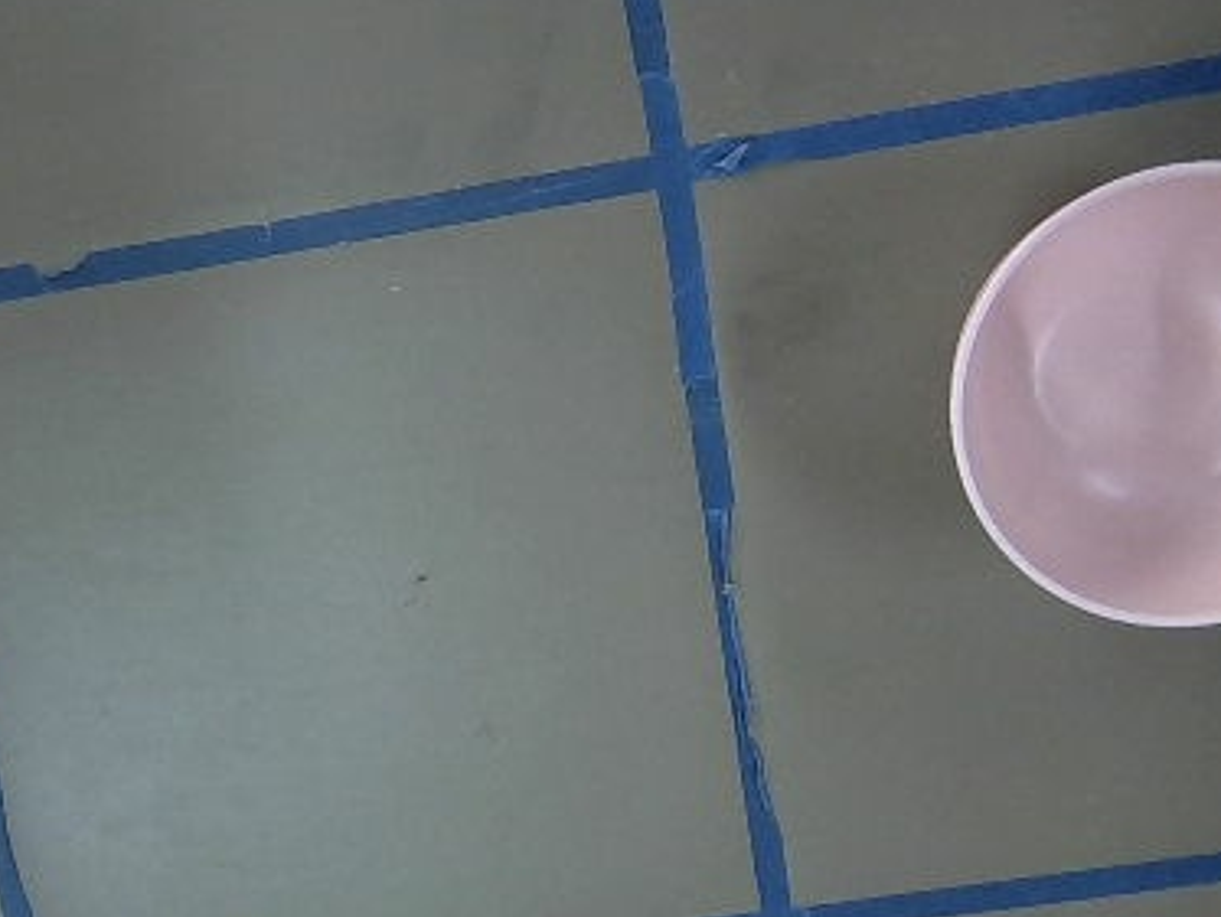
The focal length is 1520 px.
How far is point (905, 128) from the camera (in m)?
0.425
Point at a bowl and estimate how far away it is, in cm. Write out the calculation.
Location: (1196, 360)
Edges: (1191, 164), (1191, 624)
Size in pixels = 624 - 164 = 460 px
True size ~ 12.0 cm
Depth = focal length * true size / size in pixels = 1520 * 12.0 / 460 = 39.7 cm
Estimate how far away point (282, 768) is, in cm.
47.7
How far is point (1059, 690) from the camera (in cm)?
45.9
